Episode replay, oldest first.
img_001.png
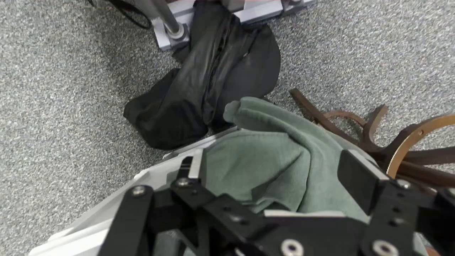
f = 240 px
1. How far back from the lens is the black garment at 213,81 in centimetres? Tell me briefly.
The black garment at 213,81 sits about 80.6 centimeters away.
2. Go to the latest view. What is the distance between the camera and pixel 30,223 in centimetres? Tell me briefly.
Close to 104.7 centimeters.
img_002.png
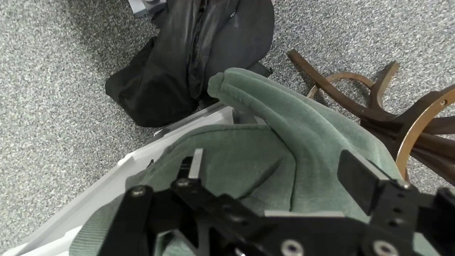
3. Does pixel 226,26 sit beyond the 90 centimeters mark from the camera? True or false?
false
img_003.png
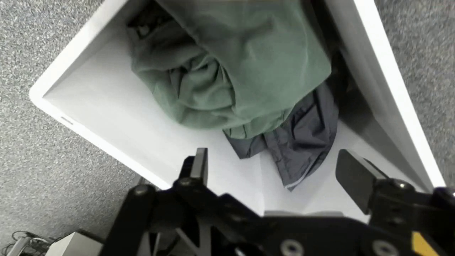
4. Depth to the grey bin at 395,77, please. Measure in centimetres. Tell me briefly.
Around 28.6 centimeters.
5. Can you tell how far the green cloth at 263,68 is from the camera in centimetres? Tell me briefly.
I'd estimate 38.2 centimeters.
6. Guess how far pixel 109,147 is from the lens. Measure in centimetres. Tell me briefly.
37.7 centimeters, roughly.
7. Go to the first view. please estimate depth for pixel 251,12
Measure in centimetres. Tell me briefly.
Close to 88.9 centimeters.
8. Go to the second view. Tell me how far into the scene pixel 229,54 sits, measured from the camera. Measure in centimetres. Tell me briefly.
I'd estimate 72.2 centimeters.
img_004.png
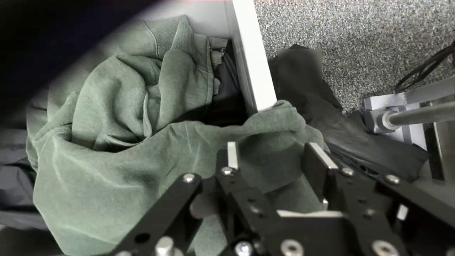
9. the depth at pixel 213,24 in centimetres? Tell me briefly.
42.3 centimeters, roughly.
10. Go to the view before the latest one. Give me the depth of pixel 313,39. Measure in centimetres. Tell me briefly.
40.8 centimeters or so.
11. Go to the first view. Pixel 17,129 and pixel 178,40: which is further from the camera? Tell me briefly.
Pixel 17,129 sits farther back.
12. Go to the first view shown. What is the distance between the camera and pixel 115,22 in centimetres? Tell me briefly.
About 98.3 centimeters from the camera.
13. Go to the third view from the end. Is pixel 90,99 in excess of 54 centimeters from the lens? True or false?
true
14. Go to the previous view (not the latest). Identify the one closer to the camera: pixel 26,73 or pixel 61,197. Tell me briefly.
Pixel 26,73 is closest.
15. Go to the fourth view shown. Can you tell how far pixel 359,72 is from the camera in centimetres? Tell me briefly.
Somewhere near 87.4 centimeters.
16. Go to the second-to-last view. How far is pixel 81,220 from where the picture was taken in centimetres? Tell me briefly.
Somewhere near 194.8 centimeters.
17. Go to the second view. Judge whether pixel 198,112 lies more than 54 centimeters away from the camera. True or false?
true
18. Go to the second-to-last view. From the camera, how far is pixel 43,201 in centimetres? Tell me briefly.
That's 179.6 centimeters.
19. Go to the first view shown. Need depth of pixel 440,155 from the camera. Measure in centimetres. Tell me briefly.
About 53.9 centimeters.
